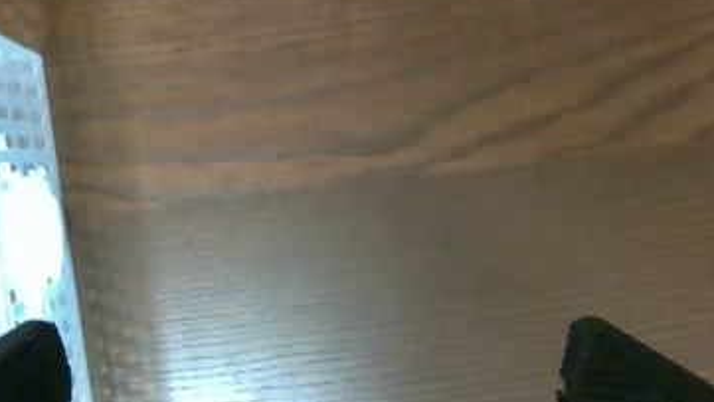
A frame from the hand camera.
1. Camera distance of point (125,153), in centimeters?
33.9
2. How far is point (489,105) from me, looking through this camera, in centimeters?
34.3
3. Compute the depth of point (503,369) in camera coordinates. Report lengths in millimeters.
355
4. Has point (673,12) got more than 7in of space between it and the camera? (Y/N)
Y.
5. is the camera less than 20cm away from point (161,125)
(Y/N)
N.
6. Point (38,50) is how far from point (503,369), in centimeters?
30.4
